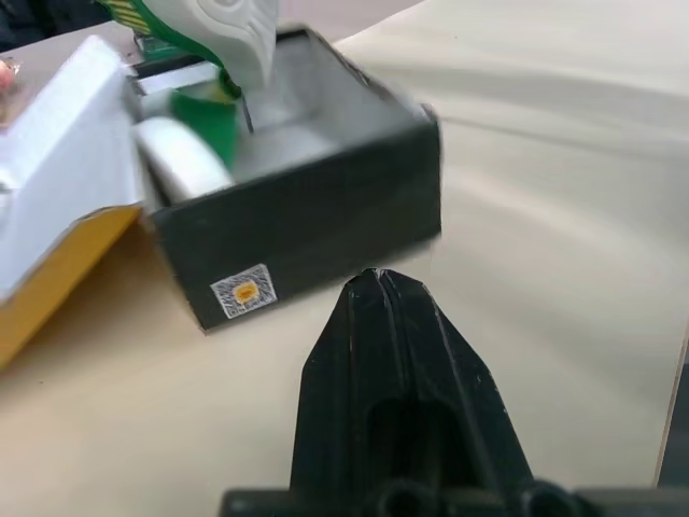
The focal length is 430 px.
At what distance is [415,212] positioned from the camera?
21.0cm

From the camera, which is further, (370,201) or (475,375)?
(370,201)

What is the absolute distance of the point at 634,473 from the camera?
0.150 metres

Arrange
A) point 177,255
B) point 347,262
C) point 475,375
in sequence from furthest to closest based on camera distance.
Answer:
point 347,262 > point 177,255 > point 475,375

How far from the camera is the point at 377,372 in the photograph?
64 mm

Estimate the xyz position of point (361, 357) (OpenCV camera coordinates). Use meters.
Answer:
(0.003, 0.015, 0.066)

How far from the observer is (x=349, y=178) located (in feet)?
0.596

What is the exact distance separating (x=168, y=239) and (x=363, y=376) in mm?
122

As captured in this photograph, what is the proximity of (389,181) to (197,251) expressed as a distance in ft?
0.288

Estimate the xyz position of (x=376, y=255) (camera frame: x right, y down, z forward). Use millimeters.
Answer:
(16, -2, 217)

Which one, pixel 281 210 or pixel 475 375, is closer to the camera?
pixel 475 375

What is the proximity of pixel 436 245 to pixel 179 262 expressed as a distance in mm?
135

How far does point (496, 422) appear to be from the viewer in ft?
0.199

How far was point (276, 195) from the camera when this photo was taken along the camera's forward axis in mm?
172

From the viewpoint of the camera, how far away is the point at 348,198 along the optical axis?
0.187m

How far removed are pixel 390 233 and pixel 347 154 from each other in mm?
52

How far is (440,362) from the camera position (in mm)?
66

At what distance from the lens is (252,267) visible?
0.614ft

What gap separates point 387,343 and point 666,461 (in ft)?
0.494

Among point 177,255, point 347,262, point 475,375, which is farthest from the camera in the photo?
point 347,262

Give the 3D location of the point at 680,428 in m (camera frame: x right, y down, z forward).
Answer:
(0.128, 0.064, 0.158)
